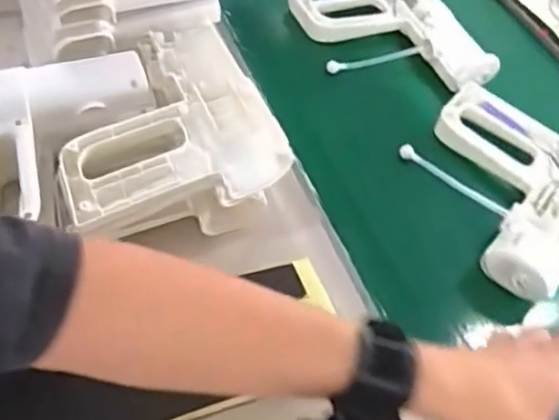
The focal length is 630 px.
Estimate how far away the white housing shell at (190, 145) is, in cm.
57.0
